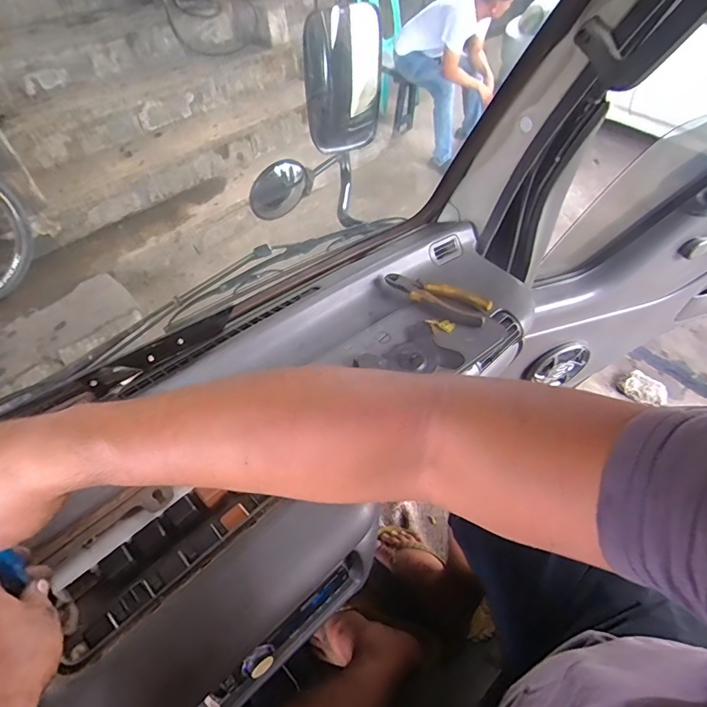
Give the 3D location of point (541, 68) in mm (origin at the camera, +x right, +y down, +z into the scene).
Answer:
(226, -342, 535)

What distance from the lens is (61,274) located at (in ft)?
7.50

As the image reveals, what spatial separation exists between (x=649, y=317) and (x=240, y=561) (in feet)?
3.67

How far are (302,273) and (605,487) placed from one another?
0.60 metres

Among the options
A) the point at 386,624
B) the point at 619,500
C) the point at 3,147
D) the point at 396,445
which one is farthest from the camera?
the point at 3,147

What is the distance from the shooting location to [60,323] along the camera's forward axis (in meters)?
2.06

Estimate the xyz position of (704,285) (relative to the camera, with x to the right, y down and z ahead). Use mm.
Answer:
(802, -156, 1020)

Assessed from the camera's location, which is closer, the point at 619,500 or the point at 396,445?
the point at 619,500

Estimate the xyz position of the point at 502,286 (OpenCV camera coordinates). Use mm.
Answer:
(237, -106, 711)

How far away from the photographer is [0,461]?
0.27 m

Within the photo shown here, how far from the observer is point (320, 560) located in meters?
0.48

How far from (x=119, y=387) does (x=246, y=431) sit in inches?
15.02

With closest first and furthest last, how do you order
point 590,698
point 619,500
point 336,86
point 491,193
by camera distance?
point 619,500 < point 590,698 < point 491,193 < point 336,86

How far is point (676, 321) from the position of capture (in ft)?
3.84

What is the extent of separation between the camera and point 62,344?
6.592 ft

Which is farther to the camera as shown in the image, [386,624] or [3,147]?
[3,147]

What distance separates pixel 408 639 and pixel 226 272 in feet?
2.44

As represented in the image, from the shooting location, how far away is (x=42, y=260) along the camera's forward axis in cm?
228.2

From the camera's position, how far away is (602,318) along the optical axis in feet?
3.38

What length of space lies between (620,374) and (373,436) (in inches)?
90.24

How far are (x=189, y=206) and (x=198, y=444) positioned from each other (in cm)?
265.9

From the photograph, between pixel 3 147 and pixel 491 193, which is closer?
pixel 491 193

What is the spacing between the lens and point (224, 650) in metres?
0.41
